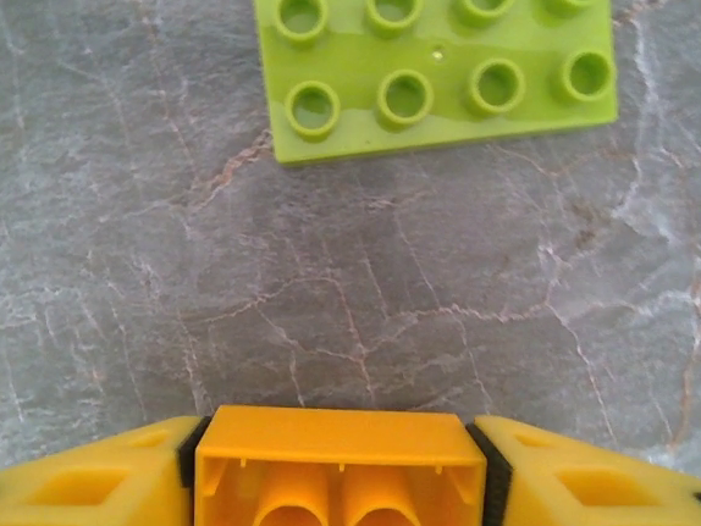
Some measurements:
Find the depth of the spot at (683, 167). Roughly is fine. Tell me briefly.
0.10 metres or so.
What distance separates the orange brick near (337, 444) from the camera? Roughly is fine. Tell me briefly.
I'd estimate 0.08 metres.
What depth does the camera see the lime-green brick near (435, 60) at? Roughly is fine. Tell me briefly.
It's about 0.09 metres away.
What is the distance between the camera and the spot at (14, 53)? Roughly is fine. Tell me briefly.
0.09 metres or so.
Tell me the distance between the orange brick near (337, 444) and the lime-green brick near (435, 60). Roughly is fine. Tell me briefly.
Best guess: 0.07 metres.
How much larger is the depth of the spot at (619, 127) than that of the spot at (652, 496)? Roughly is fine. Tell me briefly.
Looks like 0.03 metres.
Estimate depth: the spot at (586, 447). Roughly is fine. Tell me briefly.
I'd estimate 0.08 metres.
